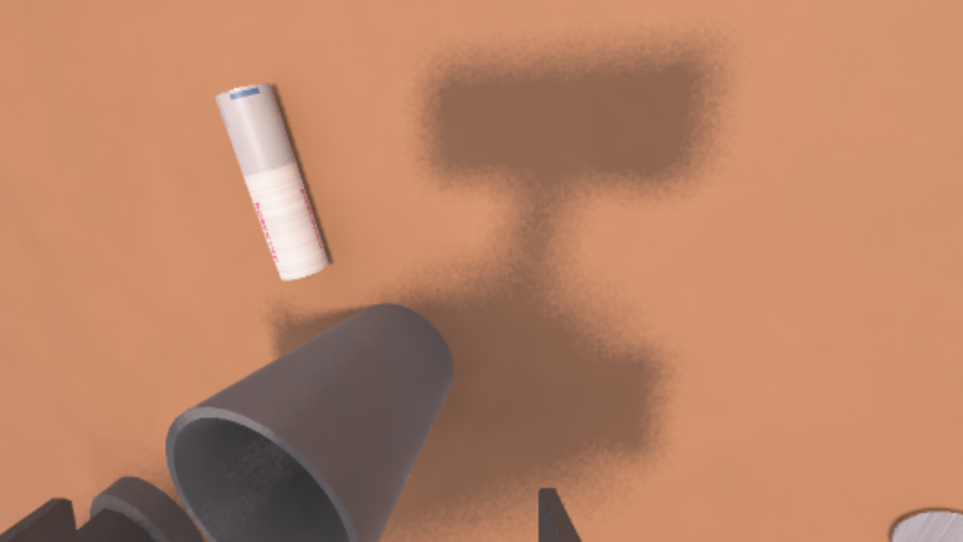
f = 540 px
tip-to-battery offset - 2 cm left, 8 cm up and 7 cm forward
the spot at x=890, y=344 vs the cup closer to fingers - The cup
the spot at x=51, y=58 side relative to gripper (left/right) - Left
gripper line to the spot at x=51, y=58, vertical (wrist cam) - 13 cm up
